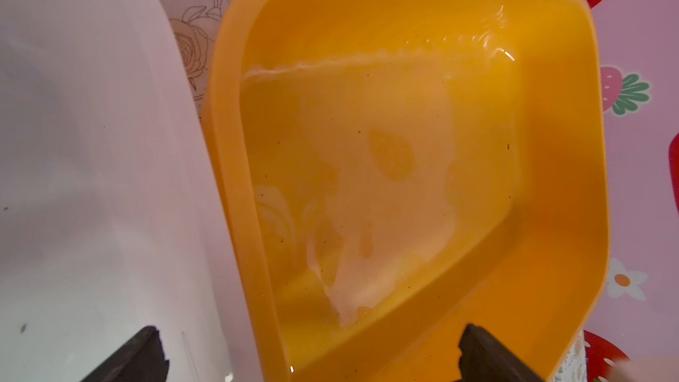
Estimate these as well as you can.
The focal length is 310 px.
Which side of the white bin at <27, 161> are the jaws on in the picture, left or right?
right

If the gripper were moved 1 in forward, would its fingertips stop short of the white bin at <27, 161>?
Yes.

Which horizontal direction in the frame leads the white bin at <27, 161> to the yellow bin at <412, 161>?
right

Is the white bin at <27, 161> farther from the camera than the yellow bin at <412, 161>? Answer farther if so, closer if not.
closer

